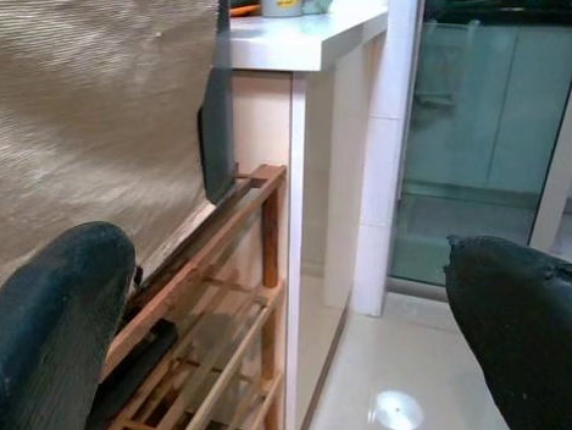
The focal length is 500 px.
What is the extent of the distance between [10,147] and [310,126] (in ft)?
1.519

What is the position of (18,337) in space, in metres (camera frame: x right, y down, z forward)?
(-0.033, 0.015, 0.059)

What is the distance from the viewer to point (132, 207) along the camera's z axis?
1.121ft

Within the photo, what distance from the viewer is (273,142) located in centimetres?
64.2

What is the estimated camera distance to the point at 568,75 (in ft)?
3.492

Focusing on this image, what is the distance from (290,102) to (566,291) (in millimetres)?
563

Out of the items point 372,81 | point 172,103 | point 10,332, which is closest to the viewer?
point 10,332

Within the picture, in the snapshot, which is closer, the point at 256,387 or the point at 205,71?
the point at 205,71

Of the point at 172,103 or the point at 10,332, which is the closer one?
the point at 10,332

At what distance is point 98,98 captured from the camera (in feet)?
0.956

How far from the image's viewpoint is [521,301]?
80mm

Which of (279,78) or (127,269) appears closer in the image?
(127,269)

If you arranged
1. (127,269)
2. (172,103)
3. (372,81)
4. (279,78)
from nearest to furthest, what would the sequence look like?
(127,269), (172,103), (279,78), (372,81)

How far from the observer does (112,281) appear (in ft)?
0.292

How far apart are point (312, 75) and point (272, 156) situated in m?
0.117

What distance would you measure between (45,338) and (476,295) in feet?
0.240

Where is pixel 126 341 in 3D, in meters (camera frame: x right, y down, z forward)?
(-0.120, 0.095, 0.362)

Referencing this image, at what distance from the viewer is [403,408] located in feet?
3.403

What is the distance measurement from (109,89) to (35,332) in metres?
0.269

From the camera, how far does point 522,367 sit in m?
0.081

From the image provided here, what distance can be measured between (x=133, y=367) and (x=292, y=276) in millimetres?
309

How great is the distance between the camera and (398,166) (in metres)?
1.083

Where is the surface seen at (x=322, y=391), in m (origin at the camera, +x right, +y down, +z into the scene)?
(0.077, 0.375, 1.063)
